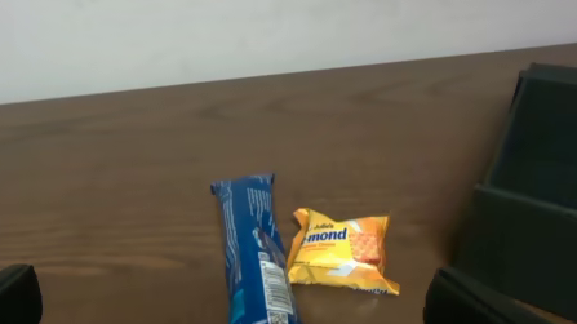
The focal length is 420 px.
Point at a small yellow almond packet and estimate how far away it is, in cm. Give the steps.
Pixel: (336, 254)
Edges: (292, 247), (383, 254)
Span in pixels = sqrt((383 - 292)**2 + (254 - 247)**2) = 91 px
True span ~ 6.0 cm
Distance from the camera = focal length * true span / span in pixels = 420 * 6.0 / 91 = 27.7 cm
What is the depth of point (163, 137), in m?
0.49
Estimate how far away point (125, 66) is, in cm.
61.2
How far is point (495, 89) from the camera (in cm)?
49.8
